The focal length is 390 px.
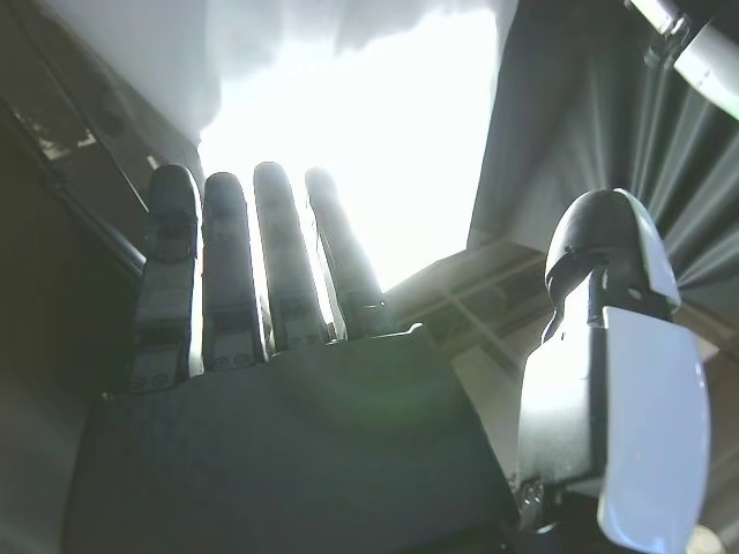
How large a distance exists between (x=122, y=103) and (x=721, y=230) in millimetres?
742

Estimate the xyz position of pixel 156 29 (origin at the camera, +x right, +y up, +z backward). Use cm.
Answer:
(-21.9, 26.8, -36.3)

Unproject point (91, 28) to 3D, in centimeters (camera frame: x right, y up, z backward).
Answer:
(-26.9, 25.7, -34.3)

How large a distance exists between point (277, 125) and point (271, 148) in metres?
0.028

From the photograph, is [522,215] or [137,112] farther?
[522,215]

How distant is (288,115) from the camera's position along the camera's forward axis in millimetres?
456

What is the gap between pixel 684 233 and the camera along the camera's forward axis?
1.743 feet

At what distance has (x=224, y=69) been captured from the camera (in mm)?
405

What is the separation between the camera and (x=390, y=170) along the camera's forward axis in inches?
21.73

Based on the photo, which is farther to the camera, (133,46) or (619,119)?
(619,119)

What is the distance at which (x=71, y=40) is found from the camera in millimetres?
342

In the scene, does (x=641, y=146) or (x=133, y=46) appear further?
(x=641, y=146)

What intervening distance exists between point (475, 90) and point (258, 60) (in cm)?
29.5

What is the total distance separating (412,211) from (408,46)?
0.733ft

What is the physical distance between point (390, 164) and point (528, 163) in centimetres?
24.4

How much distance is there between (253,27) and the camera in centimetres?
39.3

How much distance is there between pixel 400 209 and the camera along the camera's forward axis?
596 mm

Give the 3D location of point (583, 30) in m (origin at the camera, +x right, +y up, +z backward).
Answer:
(0.275, 0.373, -0.509)

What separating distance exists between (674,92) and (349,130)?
1.385ft

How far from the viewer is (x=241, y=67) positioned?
1.344 ft

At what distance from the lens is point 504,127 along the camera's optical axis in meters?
0.589
